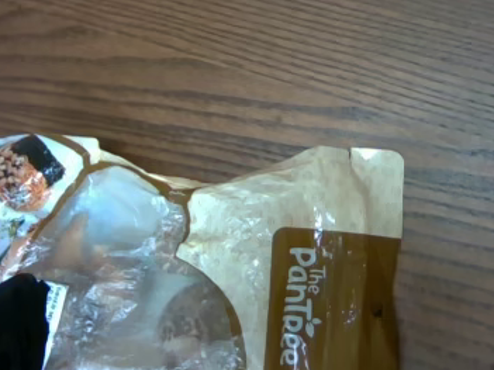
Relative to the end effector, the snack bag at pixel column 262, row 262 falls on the left.
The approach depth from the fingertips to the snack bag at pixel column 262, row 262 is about 9.1 cm.
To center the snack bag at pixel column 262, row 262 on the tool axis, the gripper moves 1.2 cm left and 6.7 cm down.
